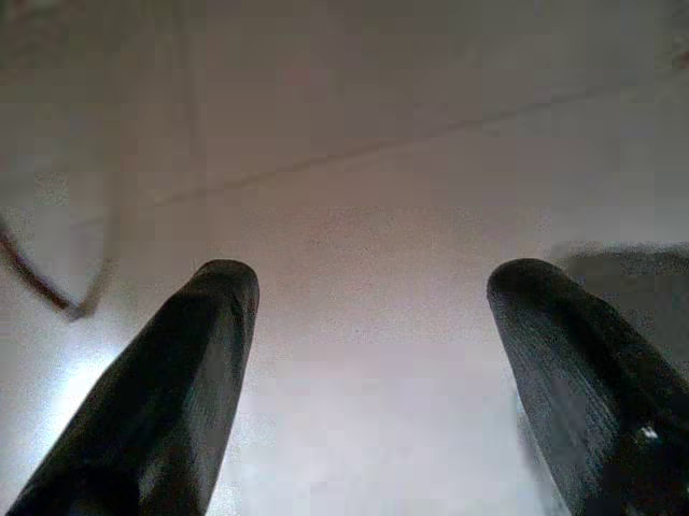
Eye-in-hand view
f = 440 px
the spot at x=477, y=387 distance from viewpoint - 457 mm
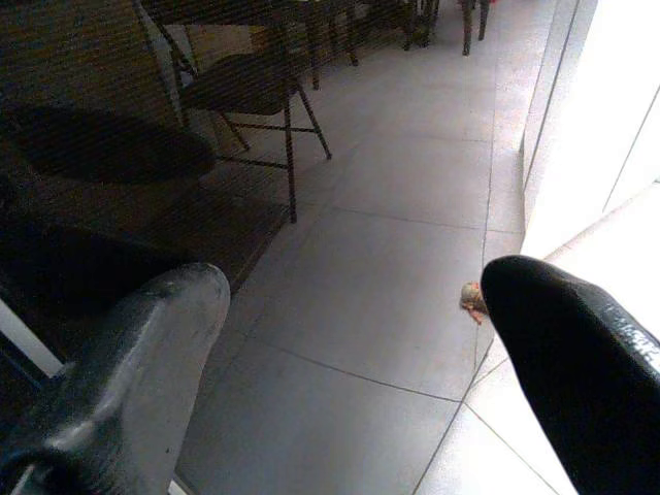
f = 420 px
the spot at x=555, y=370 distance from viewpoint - 75 mm
